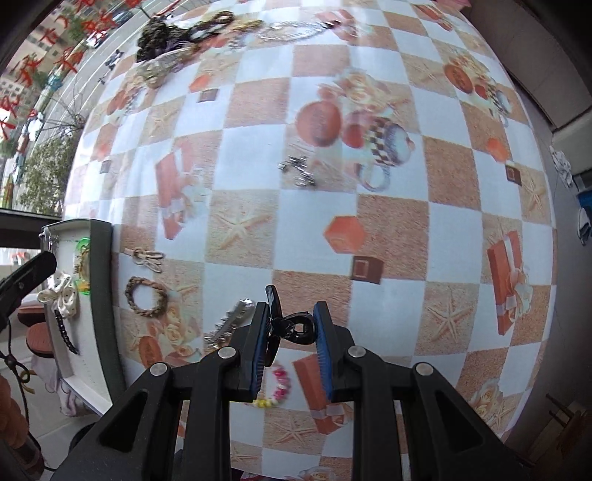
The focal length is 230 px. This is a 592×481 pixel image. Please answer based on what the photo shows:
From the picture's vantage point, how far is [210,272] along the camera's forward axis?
196mm

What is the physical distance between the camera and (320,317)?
0.10 m

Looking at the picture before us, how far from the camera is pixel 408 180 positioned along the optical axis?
170mm

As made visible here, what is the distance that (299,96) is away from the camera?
18.8 cm

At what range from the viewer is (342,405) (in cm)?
17.3

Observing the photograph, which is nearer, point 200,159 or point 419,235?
point 419,235

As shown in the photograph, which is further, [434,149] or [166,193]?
[166,193]

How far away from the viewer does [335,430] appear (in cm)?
17.2

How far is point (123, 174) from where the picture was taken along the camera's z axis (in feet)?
0.72

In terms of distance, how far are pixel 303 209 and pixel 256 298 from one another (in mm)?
84

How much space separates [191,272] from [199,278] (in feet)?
0.04

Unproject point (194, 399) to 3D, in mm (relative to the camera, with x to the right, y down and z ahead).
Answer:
(-29, 45, 54)

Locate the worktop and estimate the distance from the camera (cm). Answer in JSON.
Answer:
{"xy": [259, 207], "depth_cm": 19.0}

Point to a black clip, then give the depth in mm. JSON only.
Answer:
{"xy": [292, 326], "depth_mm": 116}

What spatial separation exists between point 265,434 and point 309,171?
26.4 centimetres

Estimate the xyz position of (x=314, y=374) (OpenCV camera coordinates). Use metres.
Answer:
(0.021, 0.107, 0.178)

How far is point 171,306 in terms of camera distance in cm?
20.2

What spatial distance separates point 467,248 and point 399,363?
0.12 metres
